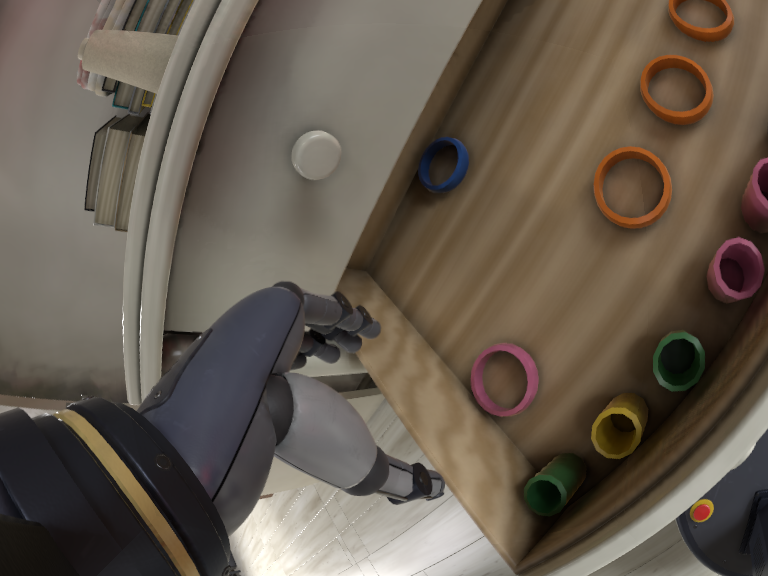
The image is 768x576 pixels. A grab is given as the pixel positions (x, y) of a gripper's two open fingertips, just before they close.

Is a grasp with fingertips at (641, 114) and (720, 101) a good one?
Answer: Yes

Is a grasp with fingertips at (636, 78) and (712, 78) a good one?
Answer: Yes

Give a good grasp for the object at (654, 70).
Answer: [[634, 92], [720, 93]]

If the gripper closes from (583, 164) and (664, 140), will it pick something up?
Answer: No

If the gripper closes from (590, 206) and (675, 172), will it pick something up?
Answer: Yes

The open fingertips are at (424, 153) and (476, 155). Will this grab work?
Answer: No

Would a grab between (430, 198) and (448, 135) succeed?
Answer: Yes

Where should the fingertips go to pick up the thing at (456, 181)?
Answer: [[429, 197], [462, 135]]

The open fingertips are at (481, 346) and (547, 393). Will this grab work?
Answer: Yes

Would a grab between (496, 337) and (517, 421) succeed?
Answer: No

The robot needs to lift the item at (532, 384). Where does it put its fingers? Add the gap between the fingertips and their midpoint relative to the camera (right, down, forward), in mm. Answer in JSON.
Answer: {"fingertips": [[489, 341], [538, 407]], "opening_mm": 86, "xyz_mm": [129, 85, 311]}

